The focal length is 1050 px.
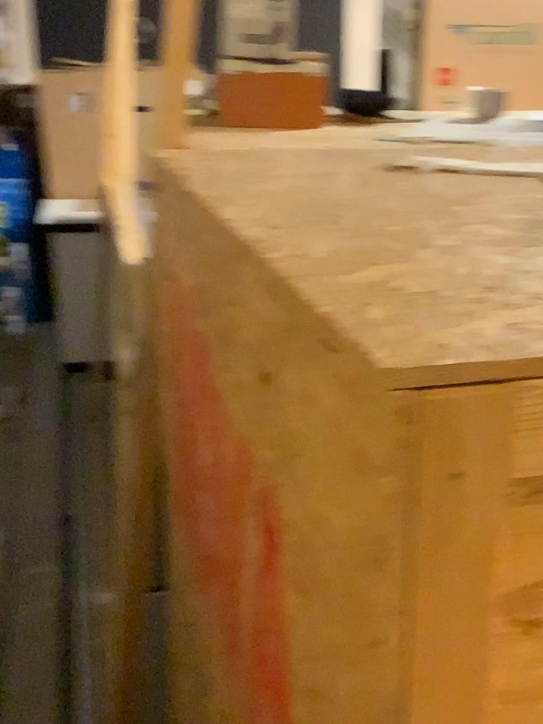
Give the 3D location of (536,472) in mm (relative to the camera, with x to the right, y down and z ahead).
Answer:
(164, 69, 644)

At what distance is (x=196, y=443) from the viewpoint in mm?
1271

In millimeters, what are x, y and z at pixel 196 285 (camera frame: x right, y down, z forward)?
(-83, -85, 1184)

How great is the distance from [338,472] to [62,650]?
215 cm

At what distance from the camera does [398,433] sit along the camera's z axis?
613 millimetres

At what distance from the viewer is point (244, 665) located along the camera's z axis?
1083mm

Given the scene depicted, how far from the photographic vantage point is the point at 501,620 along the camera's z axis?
2.25 feet

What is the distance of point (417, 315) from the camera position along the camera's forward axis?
28.2 inches

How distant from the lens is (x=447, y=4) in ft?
14.3

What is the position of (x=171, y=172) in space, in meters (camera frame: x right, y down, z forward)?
(-0.13, -0.24, 1.36)

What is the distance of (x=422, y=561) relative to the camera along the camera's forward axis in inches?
24.8

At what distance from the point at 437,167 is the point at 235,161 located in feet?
0.89

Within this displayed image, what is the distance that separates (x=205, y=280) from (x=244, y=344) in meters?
0.20

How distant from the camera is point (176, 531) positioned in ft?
4.90

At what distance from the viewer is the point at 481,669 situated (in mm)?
691
